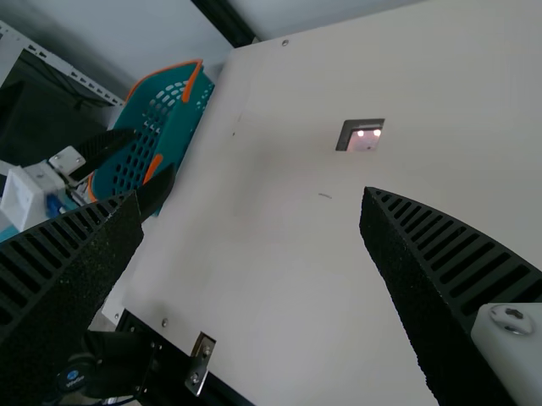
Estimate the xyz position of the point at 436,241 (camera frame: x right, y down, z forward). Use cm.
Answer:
(4.3, 1.0, 8.5)

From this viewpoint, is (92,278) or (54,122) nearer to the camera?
(92,278)

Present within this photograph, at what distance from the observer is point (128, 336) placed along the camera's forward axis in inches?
21.81

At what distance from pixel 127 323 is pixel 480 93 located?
2.195 ft

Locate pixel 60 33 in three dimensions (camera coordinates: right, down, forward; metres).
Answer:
(-0.709, -0.569, 1.105)

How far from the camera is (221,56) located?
2.890 ft

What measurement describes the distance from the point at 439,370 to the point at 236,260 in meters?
0.454

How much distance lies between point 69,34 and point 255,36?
739 millimetres

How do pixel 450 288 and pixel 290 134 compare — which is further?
pixel 290 134

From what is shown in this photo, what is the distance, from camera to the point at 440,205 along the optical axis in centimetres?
36.8

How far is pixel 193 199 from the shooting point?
2.097ft

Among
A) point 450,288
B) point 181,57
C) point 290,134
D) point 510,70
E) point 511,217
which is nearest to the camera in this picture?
point 450,288

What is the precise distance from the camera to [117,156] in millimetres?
840

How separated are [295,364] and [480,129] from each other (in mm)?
348

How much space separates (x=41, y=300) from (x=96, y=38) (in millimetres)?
1227

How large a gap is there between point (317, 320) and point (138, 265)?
41.8 centimetres

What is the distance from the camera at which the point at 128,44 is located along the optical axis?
3.300ft

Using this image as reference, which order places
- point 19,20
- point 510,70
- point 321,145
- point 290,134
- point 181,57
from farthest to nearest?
point 19,20 > point 181,57 > point 290,134 > point 321,145 > point 510,70

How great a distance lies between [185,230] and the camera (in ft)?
2.027

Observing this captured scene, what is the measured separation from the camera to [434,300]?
0.243ft

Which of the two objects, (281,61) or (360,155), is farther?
(281,61)

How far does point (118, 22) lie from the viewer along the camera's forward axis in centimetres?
91.2

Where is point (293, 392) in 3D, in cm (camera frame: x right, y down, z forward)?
(2.6, 22.4, 38.8)
